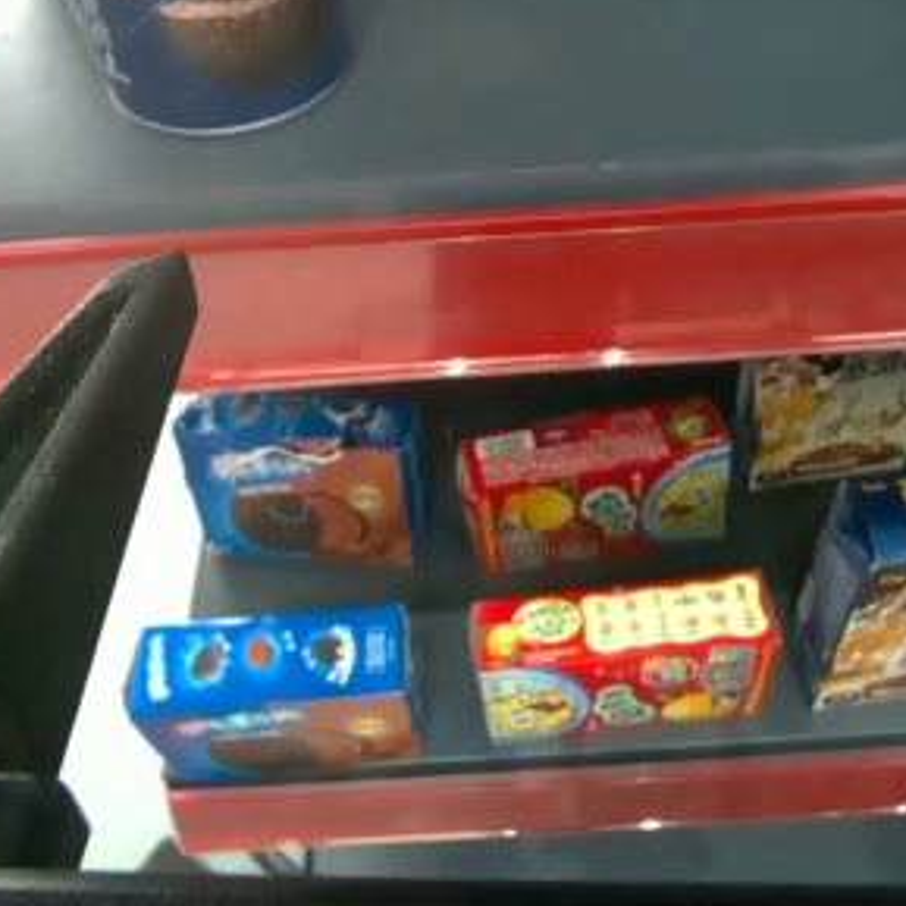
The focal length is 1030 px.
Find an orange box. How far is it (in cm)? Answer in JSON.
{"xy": [647, 653], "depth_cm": 49.3}
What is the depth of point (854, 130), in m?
0.242
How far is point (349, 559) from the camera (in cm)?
60.7
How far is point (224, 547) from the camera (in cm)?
59.7
